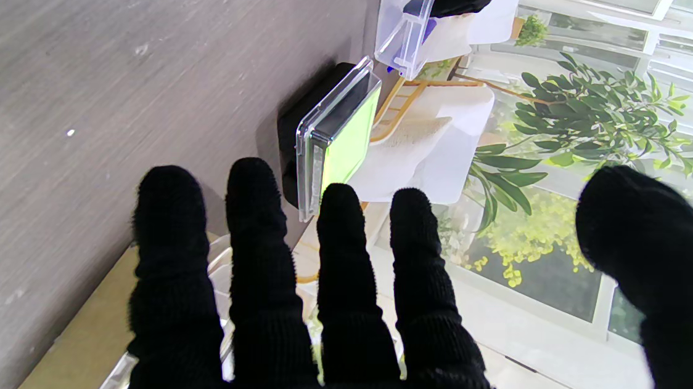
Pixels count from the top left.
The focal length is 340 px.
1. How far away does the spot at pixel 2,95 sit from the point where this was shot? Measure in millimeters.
121 millimeters
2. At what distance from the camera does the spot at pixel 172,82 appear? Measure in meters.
0.193 meters
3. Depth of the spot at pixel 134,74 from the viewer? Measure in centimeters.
16.8 centimeters
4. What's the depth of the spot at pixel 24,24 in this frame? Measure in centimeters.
11.8 centimeters
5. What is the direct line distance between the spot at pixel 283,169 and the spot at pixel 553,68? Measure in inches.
25.7 inches
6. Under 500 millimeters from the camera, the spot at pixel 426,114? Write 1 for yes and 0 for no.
0
